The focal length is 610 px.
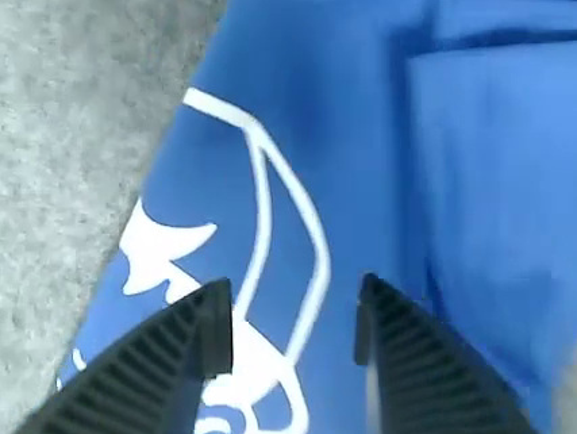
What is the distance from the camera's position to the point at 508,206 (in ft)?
0.547

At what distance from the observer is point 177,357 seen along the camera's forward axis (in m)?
0.106

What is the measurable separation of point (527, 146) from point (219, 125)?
84 mm

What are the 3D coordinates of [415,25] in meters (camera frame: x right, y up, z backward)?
(0.033, 0.051, -0.160)

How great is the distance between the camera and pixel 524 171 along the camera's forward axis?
0.164m

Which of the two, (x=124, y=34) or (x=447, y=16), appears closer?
(x=447, y=16)

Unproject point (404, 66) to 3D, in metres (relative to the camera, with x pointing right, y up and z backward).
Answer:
(0.031, 0.041, -0.165)

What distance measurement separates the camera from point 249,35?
0.541ft

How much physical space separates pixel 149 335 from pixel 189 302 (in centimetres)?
1.3

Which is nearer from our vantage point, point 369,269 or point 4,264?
point 369,269

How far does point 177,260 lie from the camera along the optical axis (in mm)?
186

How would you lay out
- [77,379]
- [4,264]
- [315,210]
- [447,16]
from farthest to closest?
[4,264]
[315,210]
[447,16]
[77,379]

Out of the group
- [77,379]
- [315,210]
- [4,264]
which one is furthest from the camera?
[4,264]

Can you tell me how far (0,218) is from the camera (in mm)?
204

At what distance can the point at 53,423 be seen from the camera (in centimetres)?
8.9

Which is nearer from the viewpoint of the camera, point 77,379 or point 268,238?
point 77,379

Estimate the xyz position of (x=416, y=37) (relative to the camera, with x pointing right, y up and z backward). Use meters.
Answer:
(0.034, 0.048, -0.161)

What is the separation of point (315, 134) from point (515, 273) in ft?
0.220

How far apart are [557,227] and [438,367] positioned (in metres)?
0.083

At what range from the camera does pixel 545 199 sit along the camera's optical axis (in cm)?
16.5

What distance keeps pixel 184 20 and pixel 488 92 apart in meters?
0.091

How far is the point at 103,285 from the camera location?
0.194 metres
